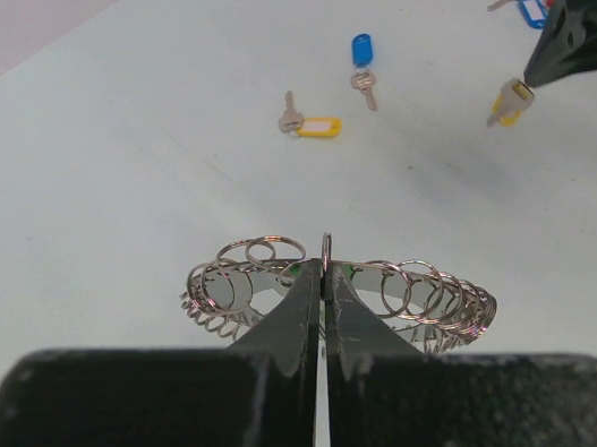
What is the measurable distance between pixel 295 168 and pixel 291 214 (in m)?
0.051

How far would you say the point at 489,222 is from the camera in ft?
1.246

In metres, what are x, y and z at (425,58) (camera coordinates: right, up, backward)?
(0.137, 0.179, -0.468)

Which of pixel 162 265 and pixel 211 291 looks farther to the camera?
pixel 162 265

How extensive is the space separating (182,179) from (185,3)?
0.853 ft

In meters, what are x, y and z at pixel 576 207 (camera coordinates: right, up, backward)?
(0.245, 0.014, -0.372)

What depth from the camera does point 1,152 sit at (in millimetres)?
510

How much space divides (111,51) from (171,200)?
0.238m

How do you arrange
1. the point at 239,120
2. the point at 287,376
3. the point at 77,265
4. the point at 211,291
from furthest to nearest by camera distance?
the point at 239,120 > the point at 77,265 > the point at 211,291 > the point at 287,376

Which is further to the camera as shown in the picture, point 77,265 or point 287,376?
point 77,265

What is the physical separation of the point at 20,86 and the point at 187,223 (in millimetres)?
304

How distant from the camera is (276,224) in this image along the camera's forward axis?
1.359ft

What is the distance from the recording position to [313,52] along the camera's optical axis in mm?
498

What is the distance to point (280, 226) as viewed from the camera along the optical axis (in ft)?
1.355

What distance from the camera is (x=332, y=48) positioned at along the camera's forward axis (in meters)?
0.496

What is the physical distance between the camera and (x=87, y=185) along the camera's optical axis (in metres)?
0.472

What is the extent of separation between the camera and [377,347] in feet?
0.264

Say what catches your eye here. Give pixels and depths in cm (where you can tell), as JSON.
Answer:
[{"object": "blue tag", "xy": [361, 59], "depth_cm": 47.3}, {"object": "yellow tag", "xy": [312, 125], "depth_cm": 45.0}, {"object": "keyring", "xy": [420, 292]}]
